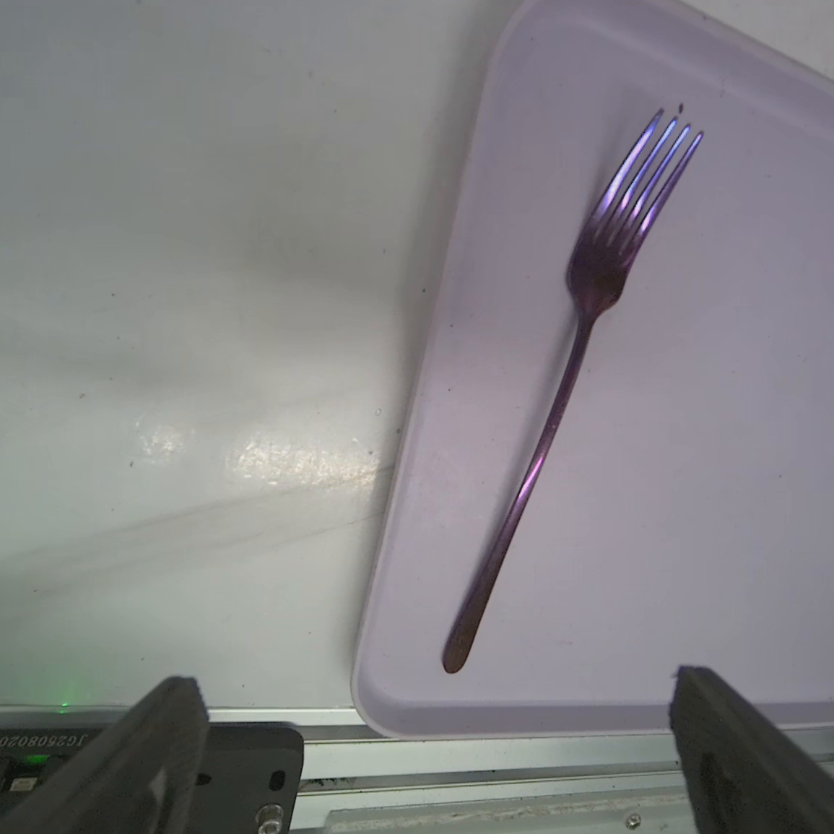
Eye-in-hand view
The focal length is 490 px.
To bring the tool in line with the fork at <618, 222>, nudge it right.
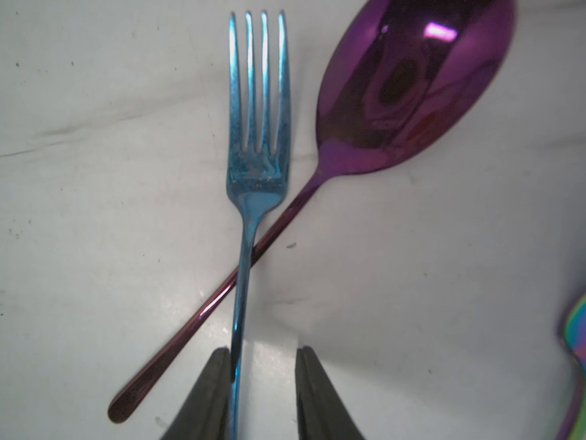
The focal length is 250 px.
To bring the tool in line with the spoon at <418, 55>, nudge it right.
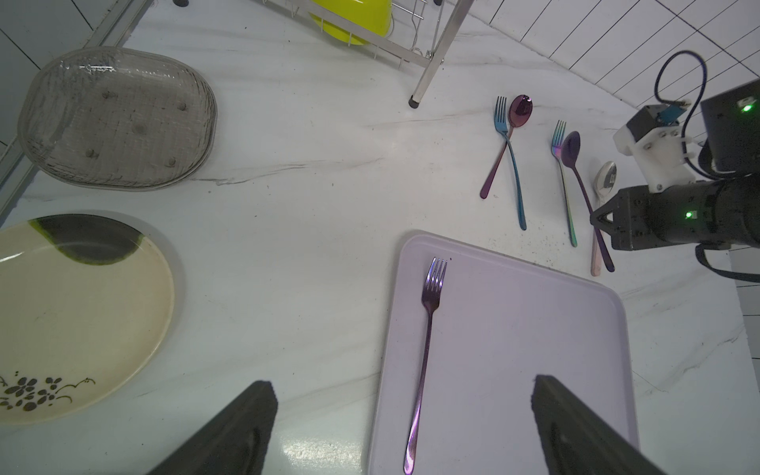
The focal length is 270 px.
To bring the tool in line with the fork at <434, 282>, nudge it right.
